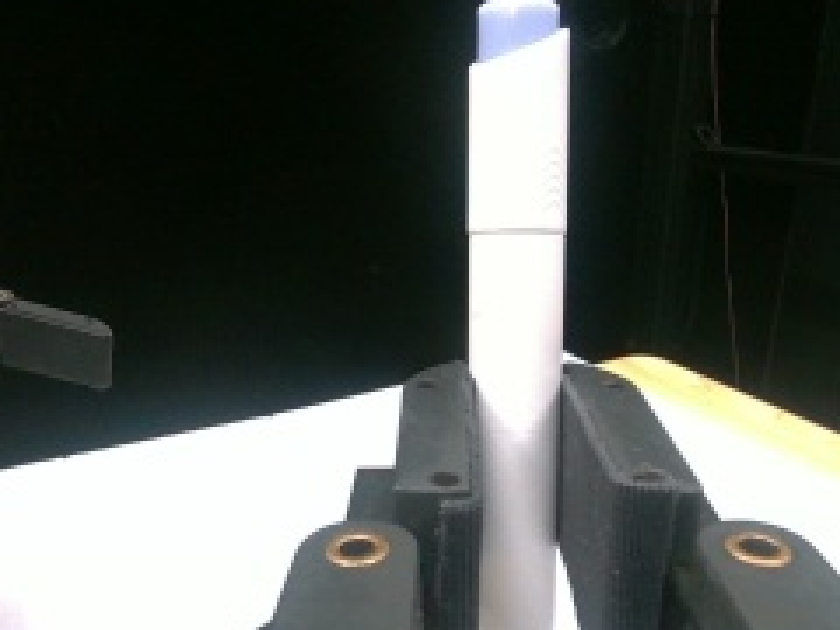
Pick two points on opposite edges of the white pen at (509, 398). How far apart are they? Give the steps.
Physical span ≈ 1.0 cm
Endpoints: (479, 398), (559, 399)
Apparent span = sqrt((559 - 479)^2 + (399 - 398)^2) = 80 px
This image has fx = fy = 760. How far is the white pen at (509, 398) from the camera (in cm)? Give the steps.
Depth = focal length * physical span / apparent span = 760 * 1.0 / 80 = 9.5 cm
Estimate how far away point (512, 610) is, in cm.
9.9
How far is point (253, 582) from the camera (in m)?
0.356
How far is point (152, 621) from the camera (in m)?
0.329
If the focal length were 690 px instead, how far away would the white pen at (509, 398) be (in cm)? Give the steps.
Depth = focal length * physical span / apparent span = 690 * 1.0 / 80 = 8.6 cm
